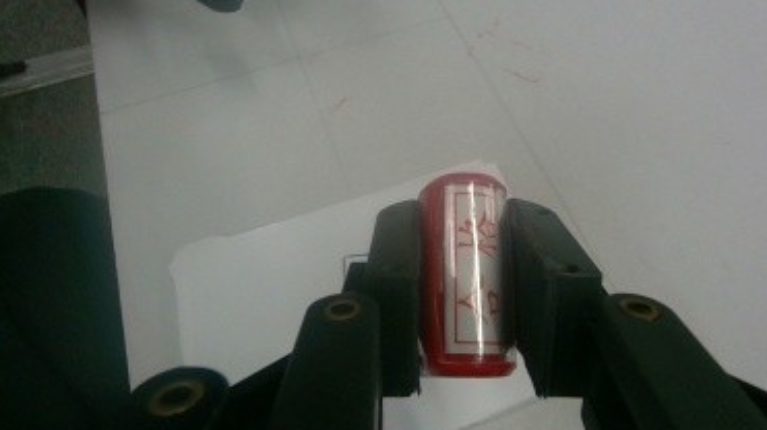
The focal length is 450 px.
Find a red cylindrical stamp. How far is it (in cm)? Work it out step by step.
Location: (468, 340)
Edge pixels: (465, 174), (468, 374)
Apparent span = sqrt((468 - 465)^2 + (374 - 174)^2) = 200 px
Real span ≈ 4.0 cm
Depth = focal length * real span / apparent span = 450 * 4.0 / 200 = 9.0 cm
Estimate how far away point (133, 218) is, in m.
0.204
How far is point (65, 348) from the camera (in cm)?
24.5
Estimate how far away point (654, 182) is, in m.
0.219
